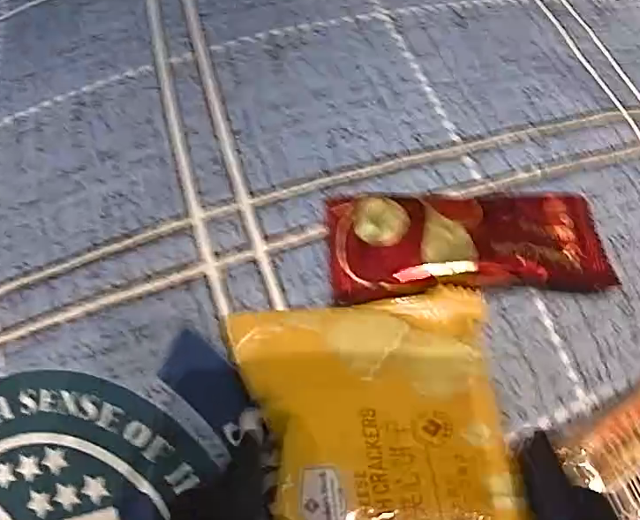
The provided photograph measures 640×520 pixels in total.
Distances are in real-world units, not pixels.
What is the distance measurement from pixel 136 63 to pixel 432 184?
115 mm

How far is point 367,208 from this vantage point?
0.148 metres

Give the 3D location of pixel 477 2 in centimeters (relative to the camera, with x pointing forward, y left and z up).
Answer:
(19.8, -6.1, 10.7)

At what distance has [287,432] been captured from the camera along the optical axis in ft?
0.329

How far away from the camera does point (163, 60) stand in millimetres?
183

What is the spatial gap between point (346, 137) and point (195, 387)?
87 mm

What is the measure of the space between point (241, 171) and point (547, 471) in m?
0.119

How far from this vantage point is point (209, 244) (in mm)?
152

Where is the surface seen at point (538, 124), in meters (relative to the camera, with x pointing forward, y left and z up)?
(0.171, -0.073, 0.048)

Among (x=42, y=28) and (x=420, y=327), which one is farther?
(x=42, y=28)

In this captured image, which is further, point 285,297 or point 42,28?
point 42,28

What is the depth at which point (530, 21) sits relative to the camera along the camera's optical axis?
195mm

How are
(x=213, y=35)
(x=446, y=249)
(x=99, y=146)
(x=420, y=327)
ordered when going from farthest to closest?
1. (x=213, y=35)
2. (x=99, y=146)
3. (x=446, y=249)
4. (x=420, y=327)

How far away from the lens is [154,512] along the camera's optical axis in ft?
0.403

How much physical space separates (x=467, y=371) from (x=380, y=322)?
0.022 m

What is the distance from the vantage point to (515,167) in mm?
163

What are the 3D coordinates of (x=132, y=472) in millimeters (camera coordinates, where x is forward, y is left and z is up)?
(127, 50, -53)

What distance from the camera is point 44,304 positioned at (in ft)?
0.476

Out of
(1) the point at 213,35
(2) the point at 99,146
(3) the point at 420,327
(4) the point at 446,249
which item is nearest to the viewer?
(3) the point at 420,327

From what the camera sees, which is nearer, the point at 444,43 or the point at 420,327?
the point at 420,327

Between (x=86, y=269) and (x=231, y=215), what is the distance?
0.046m

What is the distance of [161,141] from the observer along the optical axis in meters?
0.167
